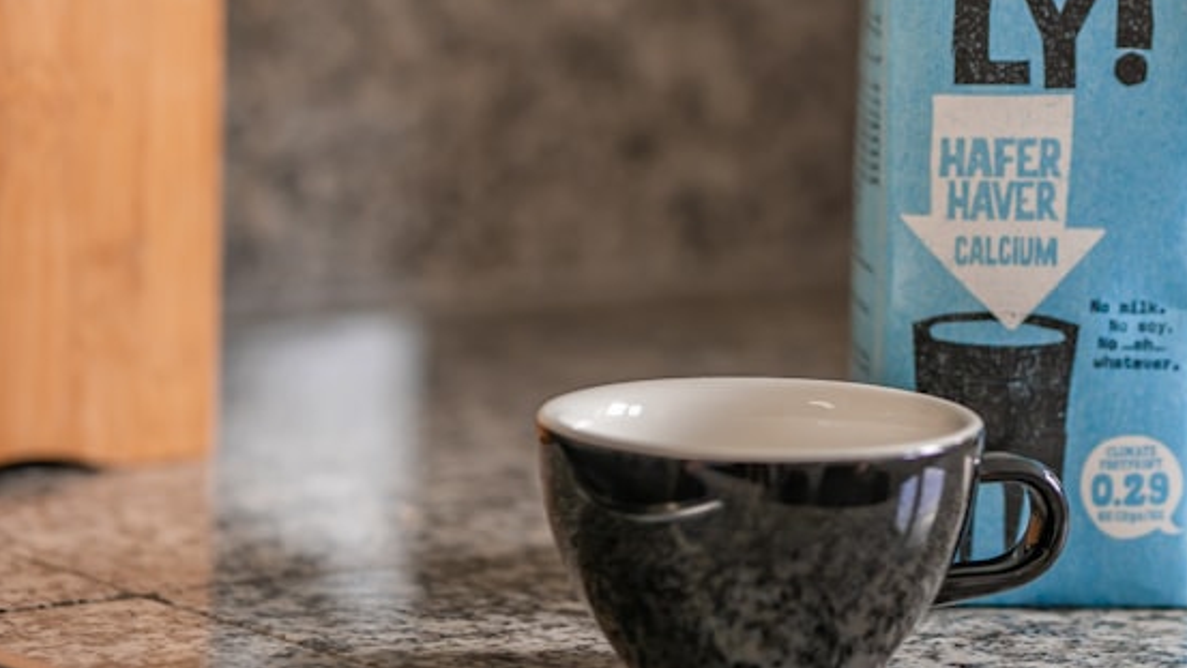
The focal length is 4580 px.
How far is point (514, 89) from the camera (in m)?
1.64
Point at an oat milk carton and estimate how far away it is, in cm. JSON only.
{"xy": [1046, 106], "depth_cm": 115.6}
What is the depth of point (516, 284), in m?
1.65
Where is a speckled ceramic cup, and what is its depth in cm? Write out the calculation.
Pixel: (775, 523)
Edges: (548, 518), (1063, 531)
Size in the image = √((1063 - 548)² + (531 - 518)²) = 515 px
Physical size ≈ 12.2 cm
Depth = focal length × physical size / size in the image = 4580 × 12.2 / 515 = 108.5 cm
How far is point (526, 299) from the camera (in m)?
1.65
